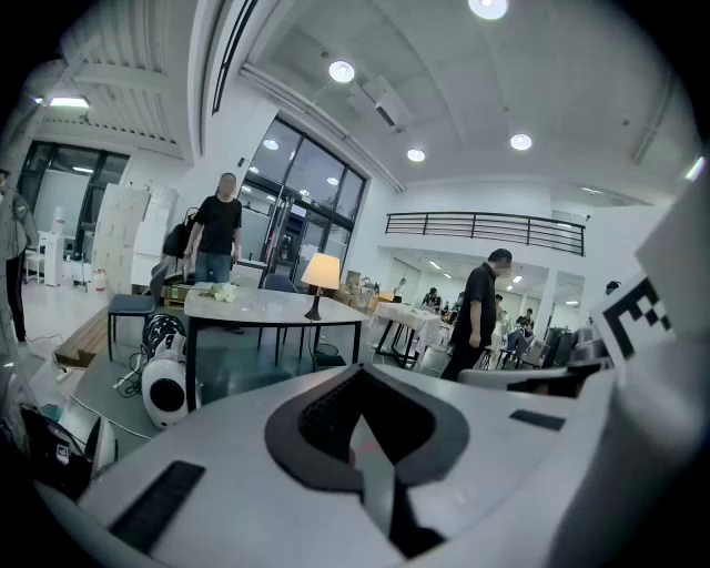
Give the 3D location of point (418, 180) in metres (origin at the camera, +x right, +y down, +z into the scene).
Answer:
(2.201, -3.655, 5.276)

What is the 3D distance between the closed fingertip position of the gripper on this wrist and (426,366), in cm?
264.0

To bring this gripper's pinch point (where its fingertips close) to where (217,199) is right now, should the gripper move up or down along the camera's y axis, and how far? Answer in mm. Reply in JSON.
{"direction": "up", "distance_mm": 957}

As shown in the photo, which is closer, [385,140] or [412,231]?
[385,140]

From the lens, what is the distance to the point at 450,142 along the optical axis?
332.3cm

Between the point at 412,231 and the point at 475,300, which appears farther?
the point at 412,231

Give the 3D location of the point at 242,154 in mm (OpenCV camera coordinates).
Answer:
(-2464, -2738, 2657)

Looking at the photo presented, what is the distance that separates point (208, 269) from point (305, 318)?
63.20 inches

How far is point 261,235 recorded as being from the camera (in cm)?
363.4

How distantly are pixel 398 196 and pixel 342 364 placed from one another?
628.8 centimetres

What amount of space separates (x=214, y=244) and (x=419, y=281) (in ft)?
21.550

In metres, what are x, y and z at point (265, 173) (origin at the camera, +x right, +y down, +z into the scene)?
(-2.215, -2.630, 3.347)

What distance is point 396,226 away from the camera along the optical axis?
19.040 feet

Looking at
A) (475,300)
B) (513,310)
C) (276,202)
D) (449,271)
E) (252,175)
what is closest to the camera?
(475,300)

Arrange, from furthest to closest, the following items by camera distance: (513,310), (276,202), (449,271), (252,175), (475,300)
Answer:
(449,271) → (513,310) → (276,202) → (252,175) → (475,300)

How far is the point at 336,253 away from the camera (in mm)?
5316

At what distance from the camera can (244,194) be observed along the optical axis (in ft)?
10.386

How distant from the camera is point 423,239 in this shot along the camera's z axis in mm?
5085

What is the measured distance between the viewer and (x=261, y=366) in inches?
53.02

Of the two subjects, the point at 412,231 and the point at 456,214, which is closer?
the point at 456,214

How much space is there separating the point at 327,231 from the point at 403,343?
373.3 cm

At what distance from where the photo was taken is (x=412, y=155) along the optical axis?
13.418 feet

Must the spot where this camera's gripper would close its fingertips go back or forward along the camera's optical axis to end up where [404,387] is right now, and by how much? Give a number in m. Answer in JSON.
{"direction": "back", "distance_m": 0.038}

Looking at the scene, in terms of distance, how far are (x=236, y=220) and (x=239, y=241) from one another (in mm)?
251

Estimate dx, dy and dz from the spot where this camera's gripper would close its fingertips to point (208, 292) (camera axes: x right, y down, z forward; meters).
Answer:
(-0.816, 0.002, 0.621)

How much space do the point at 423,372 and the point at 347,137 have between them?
5.764 metres

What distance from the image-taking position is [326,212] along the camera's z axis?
4.697 metres
